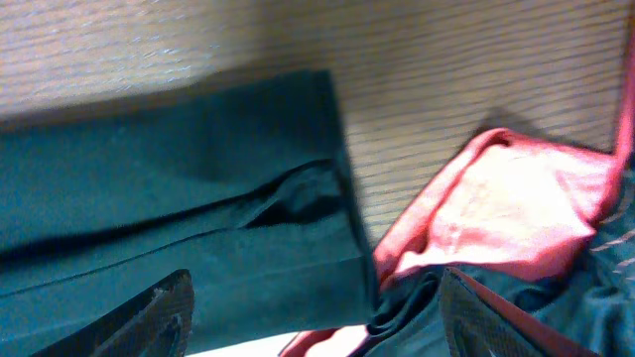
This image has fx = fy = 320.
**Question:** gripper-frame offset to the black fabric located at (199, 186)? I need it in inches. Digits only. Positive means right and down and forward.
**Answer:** [-2.1, -0.1, 2.5]

